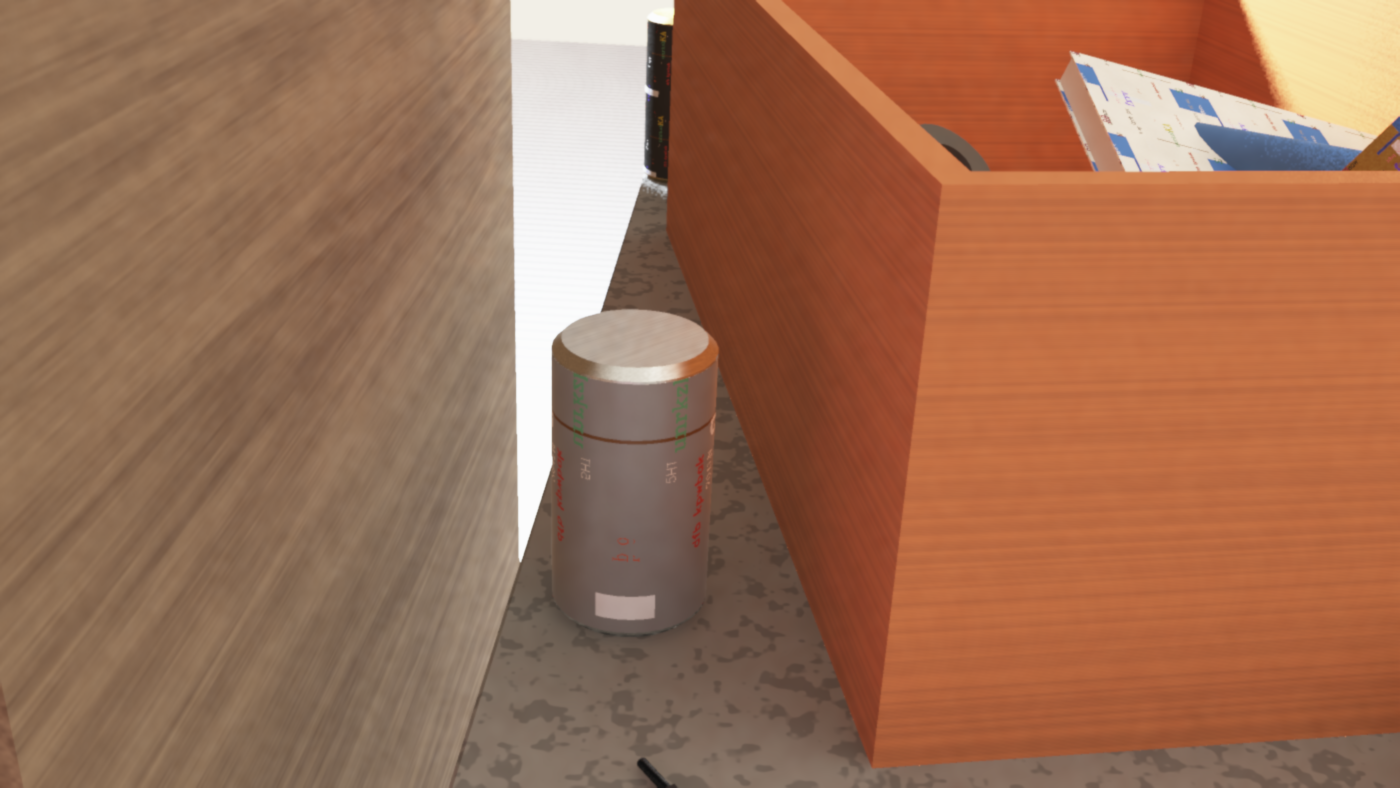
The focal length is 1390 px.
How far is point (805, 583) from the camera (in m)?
0.608
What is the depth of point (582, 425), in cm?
53.5
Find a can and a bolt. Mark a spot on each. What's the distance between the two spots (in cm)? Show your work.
Can: at (631, 469), depth ≈ 53.6 cm
Bolt: at (653, 774), depth ≈ 49.3 cm
Difference in the image plane ≈ 10.6 cm
Depth difference = 53.6 − 49.3 = 4.3 cm
Total distance = √(difference in the image plane² + depth difference²) = √(10.6² + 4.3²) = 11.4 cm
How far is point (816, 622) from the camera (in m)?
0.589
